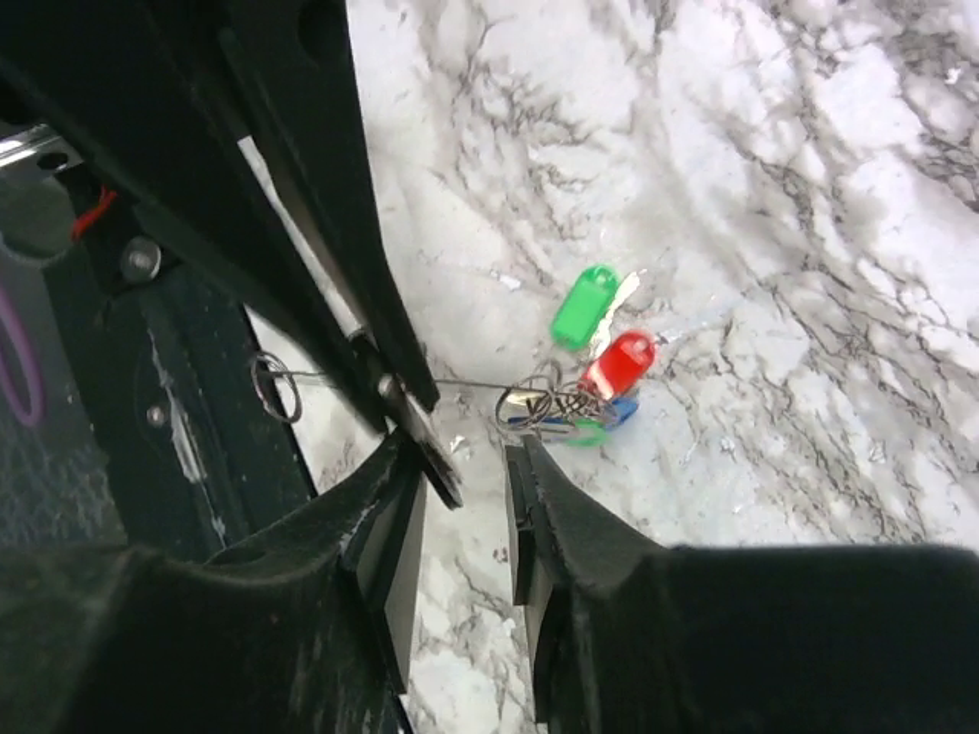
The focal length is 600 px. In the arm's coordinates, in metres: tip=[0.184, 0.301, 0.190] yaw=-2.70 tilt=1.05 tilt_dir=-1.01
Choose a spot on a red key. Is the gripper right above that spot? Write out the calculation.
Red key: pixel (623, 363)
Spot straight below the gripper: (470, 449)
Offset right in the image ≈ 0.039 m
Offset up in the image ≈ 0.049 m
Image right, in the arm's axes = (cos(yaw), sin(yaw)) = (cos(-2.70), sin(-2.70)) = (-0.904, -0.427)
Image up, in the arm's axes = (-sin(yaw), cos(yaw)) = (0.427, -0.904)
Move = offset right × image right + offset up × image up = 0.039 × (-0.904, -0.427) + 0.049 × (0.427, -0.904) = (-0.014, -0.061) m
New position = tip + move = (0.184, 0.301) + (-0.014, -0.061) = (0.170, 0.240) m
Distance to move = √((-0.014)² + (-0.061)²) = 0.063 m
Lined up (within 0.02 m)? 0.063 ≥ 0.02, so no
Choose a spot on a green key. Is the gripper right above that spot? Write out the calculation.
Green key: pixel (589, 298)
Spot straight below the gripper: (470, 449)
Offset right in the image ≈ 0.022 m
Offset up in the image ≈ 0.085 m
Image right, in the arm's axes = (cos(yaw), sin(yaw)) = (cos(-2.70), sin(-2.70)) = (-0.904, -0.427)
Image up, in the arm's axes = (-sin(yaw), cos(yaw)) = (0.427, -0.904)
Move = offset right × image right + offset up × image up = 0.022 × (-0.904, -0.427) + 0.085 × (0.427, -0.904) = (0.016, -0.086) m
New position = tip + move = (0.184, 0.301) + (0.016, -0.086) = (0.200, 0.215) m
Distance to move = √(0.016² + (-0.086)²) = 0.087 m
Lined up (within 0.02 m)? 0.087 ≥ 0.02, so no
